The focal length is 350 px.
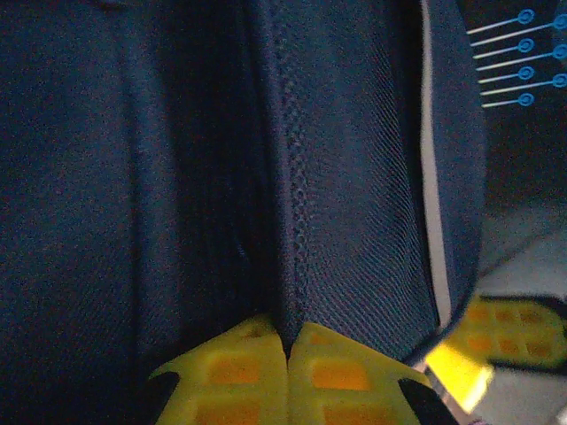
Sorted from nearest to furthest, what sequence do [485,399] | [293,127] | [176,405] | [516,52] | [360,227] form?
[176,405]
[293,127]
[360,227]
[485,399]
[516,52]

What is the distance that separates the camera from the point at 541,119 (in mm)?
494

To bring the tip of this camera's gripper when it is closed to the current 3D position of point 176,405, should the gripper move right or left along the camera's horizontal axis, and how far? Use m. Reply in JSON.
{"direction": "left", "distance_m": 0.018}

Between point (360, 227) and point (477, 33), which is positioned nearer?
point (360, 227)

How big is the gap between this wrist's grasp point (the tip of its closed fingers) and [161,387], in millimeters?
41

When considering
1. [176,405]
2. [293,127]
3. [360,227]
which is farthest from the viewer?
[360,227]

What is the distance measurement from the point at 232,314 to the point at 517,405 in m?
0.150

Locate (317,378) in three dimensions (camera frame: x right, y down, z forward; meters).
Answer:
(0.007, 0.033, 0.069)

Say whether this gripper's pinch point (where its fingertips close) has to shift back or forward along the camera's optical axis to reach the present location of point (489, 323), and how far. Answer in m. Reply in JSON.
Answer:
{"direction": "forward", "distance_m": 0.083}

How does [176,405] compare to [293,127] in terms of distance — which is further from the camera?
[293,127]

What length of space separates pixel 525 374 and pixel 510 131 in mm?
486

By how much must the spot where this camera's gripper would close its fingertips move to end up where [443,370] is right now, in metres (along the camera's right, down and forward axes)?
(0.081, 0.048, 0.083)

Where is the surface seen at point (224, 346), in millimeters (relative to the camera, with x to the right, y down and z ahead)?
(-13, 29, 73)

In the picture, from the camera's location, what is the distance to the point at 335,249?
0.103 meters

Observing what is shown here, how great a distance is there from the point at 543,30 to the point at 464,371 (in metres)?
0.513

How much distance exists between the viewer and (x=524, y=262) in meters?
0.573

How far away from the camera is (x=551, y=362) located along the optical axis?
0.149 m

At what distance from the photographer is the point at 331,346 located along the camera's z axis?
2.89 inches

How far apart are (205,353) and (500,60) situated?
1.976ft

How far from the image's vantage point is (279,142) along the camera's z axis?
7.9cm

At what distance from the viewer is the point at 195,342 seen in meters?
0.089

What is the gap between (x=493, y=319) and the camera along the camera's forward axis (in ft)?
0.582

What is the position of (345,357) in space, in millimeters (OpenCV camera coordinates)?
(13, 30, 70)

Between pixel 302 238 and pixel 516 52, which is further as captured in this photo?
pixel 516 52

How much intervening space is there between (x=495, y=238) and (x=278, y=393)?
2.111 ft

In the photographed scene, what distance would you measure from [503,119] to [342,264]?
1.805 ft

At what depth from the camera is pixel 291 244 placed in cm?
8.0
